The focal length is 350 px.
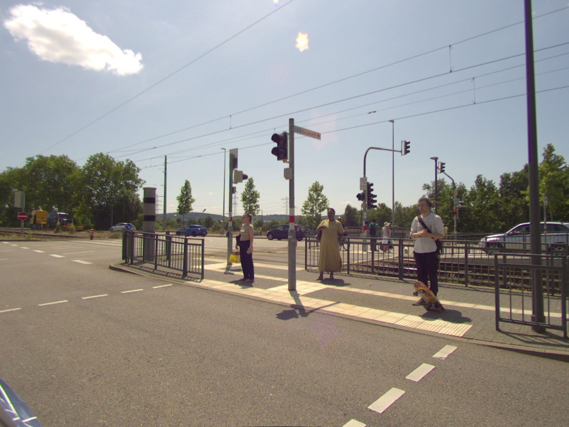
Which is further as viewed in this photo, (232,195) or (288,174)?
(232,195)

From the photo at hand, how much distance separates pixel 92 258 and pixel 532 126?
1384 cm

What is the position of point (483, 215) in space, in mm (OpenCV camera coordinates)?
(31095, 219, 55838)

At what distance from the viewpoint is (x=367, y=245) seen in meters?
8.96

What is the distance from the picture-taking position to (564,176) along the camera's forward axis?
29.6m

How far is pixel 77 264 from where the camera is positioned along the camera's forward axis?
1162cm

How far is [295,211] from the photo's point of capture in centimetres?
733

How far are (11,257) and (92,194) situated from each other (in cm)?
5850

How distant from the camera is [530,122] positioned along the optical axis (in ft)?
15.0

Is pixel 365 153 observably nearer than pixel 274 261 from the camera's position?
No

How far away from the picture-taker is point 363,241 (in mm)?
9054

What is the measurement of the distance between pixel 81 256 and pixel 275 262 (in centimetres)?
807

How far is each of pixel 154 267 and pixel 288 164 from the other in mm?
5448

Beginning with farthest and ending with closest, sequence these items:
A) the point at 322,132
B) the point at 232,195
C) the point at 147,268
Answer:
the point at 232,195, the point at 147,268, the point at 322,132

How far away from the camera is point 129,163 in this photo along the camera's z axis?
228 feet

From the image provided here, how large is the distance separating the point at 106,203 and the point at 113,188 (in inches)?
236

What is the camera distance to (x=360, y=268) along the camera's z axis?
1096 centimetres

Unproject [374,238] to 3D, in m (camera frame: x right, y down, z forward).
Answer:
(2.24, 0.60, 8.87)

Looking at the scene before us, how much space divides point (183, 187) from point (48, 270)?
156 ft

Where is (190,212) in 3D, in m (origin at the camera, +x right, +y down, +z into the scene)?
(-15.15, -0.13, 56.74)

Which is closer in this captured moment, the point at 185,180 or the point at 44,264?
the point at 44,264

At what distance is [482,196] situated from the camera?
54024 mm

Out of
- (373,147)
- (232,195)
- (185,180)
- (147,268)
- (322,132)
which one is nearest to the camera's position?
(322,132)
